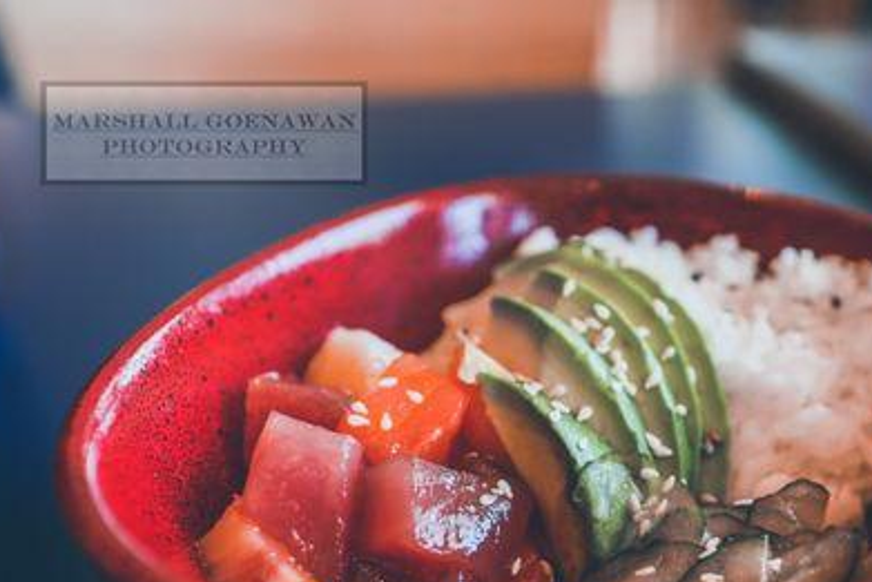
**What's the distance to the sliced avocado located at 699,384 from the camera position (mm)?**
370 millimeters

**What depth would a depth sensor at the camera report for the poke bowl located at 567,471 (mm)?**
331 millimeters

